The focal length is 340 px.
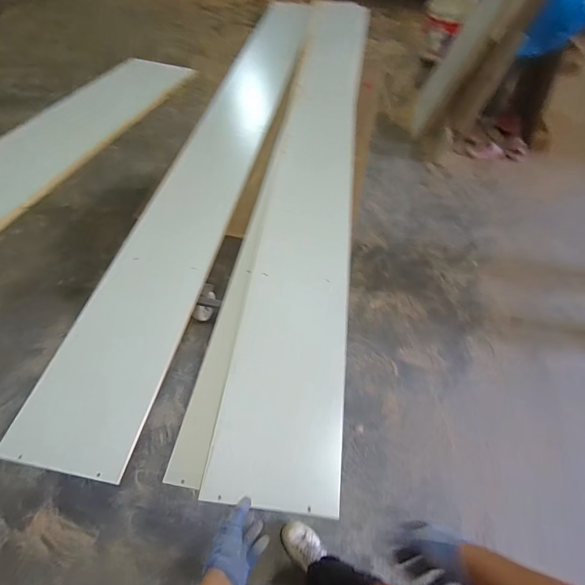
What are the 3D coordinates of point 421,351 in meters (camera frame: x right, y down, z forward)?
(0.521, 0.235, 1.362)

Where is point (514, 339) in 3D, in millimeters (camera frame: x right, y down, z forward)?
(890, 188, 1344)

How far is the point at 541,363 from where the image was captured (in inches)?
50.61

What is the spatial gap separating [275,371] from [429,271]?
42.11 inches

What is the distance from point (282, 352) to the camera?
2.409 feet

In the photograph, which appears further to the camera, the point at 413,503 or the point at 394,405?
the point at 394,405

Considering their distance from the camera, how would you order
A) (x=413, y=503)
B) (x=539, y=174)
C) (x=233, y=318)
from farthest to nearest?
(x=539, y=174) → (x=413, y=503) → (x=233, y=318)

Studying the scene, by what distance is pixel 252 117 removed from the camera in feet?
5.703

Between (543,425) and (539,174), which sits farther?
(539,174)

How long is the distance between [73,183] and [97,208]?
0.261 m

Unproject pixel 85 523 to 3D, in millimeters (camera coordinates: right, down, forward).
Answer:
(-675, 752, 1154)

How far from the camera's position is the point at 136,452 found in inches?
48.35

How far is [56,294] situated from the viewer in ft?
4.926

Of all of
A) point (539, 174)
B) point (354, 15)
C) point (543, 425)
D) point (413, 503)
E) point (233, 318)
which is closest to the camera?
point (233, 318)

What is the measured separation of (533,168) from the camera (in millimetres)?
1752

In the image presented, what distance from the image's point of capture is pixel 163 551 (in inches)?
44.42

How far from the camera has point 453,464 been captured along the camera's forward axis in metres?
1.143

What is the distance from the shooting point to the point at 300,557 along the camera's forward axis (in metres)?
1.036

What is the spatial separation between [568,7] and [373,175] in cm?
108.2

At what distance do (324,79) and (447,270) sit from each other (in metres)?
0.952

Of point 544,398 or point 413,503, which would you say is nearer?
point 413,503

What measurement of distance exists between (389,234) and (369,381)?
2.405ft

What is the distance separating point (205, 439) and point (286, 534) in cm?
65.3
